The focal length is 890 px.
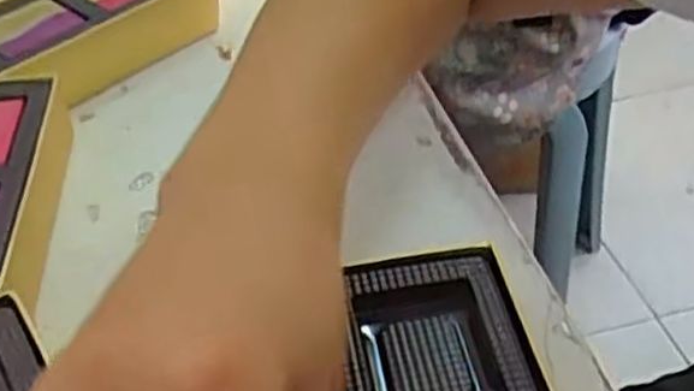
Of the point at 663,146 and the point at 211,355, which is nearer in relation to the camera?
the point at 211,355

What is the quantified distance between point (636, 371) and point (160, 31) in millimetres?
982

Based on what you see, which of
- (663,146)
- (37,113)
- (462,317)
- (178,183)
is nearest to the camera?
(178,183)

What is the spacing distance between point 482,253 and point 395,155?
0.308 ft

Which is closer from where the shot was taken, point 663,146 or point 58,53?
point 58,53

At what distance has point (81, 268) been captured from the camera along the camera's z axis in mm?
306

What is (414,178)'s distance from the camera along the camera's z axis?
13.40 inches

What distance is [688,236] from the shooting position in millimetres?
1342

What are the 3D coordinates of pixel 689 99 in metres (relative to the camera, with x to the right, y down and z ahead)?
(0.552, -0.156, 1.475)

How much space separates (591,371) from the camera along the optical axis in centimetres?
27.4

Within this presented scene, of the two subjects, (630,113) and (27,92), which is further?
(630,113)

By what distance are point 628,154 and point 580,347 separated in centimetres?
121.6

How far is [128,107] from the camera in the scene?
0.375 m

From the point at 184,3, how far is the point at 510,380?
231 mm

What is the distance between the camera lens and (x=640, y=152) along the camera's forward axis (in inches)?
56.34

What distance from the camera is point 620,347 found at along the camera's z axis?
1.220 meters

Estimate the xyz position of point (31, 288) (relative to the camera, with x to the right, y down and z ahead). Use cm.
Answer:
(-10.7, 3.1, 29.6)

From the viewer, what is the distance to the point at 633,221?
53.83 inches

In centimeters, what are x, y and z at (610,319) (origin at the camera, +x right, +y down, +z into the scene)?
(35.4, 16.6, 123.3)

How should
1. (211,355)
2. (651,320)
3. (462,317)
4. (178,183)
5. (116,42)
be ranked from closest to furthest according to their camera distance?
1. (211,355)
2. (178,183)
3. (462,317)
4. (116,42)
5. (651,320)

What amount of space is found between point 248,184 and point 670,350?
3.675 feet

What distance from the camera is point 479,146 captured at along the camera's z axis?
2.896 feet

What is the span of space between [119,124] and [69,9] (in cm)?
5.9
